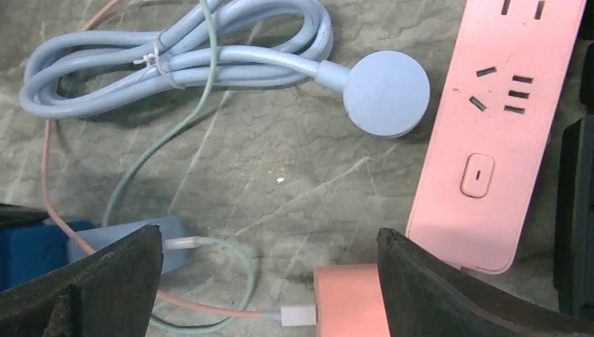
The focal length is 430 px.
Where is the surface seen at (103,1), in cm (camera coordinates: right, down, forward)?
(-11.6, -9.9, 25.6)

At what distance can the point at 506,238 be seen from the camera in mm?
179

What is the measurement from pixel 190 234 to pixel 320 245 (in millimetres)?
74

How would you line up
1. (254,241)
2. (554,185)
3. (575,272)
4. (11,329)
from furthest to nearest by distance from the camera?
(254,241), (554,185), (575,272), (11,329)

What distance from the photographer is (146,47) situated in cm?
21.7

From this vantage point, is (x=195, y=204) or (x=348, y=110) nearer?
(x=348, y=110)

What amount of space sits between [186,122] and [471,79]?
0.146 meters

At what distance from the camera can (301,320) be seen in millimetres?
204

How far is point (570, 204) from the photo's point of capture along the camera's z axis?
0.180 meters

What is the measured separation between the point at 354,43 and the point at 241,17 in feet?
0.195

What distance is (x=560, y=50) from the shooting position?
178 mm

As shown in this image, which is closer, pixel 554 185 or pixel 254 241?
pixel 554 185

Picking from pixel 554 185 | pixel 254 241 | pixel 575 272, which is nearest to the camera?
pixel 575 272

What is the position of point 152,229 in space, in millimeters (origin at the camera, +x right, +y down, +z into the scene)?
(-47, 20, 137)

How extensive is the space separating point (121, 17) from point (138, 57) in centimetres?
4.8

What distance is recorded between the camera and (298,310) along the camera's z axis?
20.6cm

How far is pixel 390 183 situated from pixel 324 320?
0.075 metres

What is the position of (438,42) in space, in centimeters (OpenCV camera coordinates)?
(7.0, -6.2, 21.7)

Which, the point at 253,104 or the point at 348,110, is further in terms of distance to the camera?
the point at 253,104

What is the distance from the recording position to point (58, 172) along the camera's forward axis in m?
0.259

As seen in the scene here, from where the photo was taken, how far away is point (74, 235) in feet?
0.714

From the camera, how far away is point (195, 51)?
21.2 cm

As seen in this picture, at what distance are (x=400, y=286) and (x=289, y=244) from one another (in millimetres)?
118
